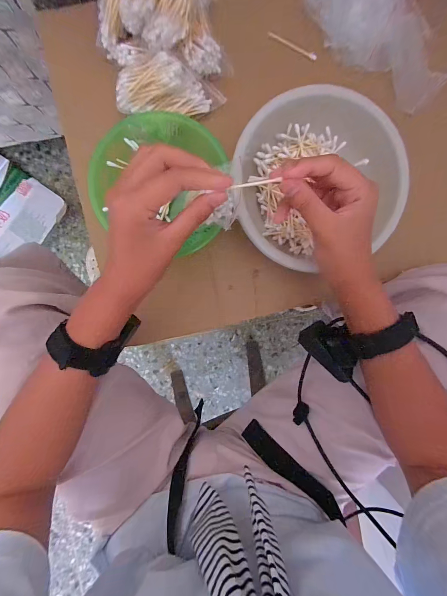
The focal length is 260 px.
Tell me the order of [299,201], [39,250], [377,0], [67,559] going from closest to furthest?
[299,201]
[67,559]
[377,0]
[39,250]

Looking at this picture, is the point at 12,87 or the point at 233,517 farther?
the point at 12,87

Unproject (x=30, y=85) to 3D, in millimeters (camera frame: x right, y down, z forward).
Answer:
(-379, -415, 515)

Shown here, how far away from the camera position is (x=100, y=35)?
299 millimetres

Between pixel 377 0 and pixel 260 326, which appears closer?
pixel 377 0

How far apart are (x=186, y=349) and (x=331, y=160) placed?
0.676 meters

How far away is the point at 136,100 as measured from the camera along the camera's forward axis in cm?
30.3

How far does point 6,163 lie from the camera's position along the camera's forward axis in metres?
0.746

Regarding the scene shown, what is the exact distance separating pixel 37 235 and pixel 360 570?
35.74 inches

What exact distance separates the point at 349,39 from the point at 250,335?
0.653 m

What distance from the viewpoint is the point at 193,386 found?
0.796 m

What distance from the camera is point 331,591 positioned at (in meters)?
0.202

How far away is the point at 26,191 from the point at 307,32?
0.782 metres

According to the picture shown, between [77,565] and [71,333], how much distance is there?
0.290 metres

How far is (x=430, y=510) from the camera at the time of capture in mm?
221

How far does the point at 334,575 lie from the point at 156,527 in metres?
0.209

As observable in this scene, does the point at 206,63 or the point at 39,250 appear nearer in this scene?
the point at 206,63

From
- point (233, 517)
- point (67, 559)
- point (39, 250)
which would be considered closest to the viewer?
point (233, 517)

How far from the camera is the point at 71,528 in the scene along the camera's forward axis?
1.035ft

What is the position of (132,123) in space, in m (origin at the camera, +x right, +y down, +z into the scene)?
(-0.102, -0.197, 0.297)

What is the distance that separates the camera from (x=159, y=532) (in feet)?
1.032

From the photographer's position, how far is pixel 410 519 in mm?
236

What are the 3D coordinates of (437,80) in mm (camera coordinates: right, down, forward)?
(283, -289, 348)
